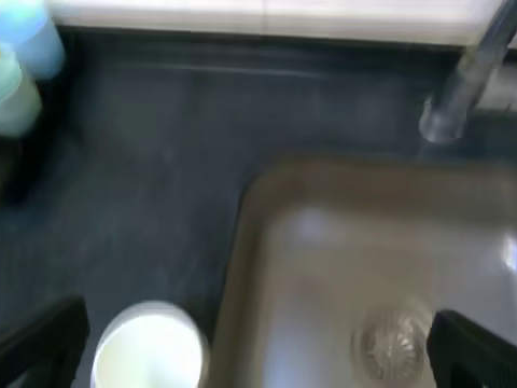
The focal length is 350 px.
1. To bring the drain @ column 395, row 340 toward the white cup @ column 149, row 347, should the gripper drag it leftward in the image?
yes
2. If the arms must not cross, with one working from the image's left and the other from its right, which object goes to the left arm, the white cup @ column 149, row 347 or the drain @ column 395, row 340?
the white cup
